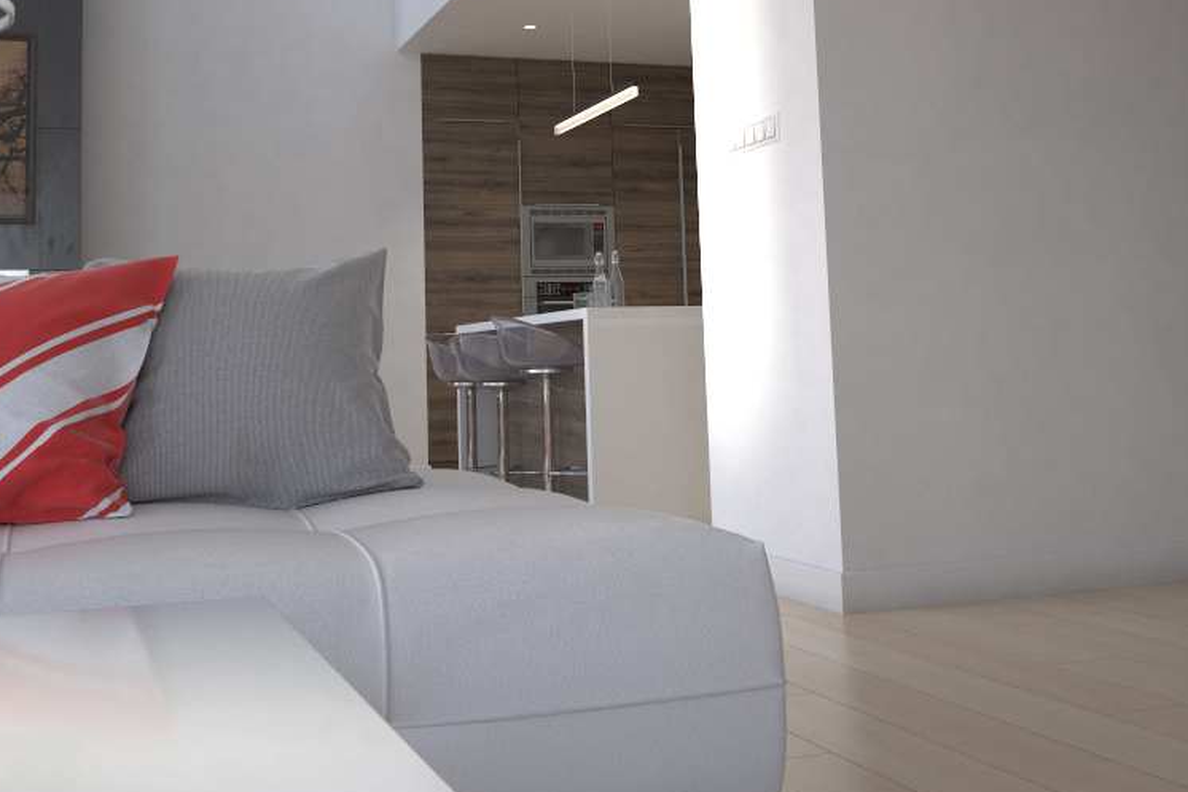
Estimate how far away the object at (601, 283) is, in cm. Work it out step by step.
Edges: (598, 252), (598, 307)
Physical size ≈ 23.1 cm
Apparent size = 307 - 252 = 55 px
Focal length ≈ 1410 px
Depth = focal length * physical size / apparent size = 1410 * 23.1 / 55 = 592.2 cm
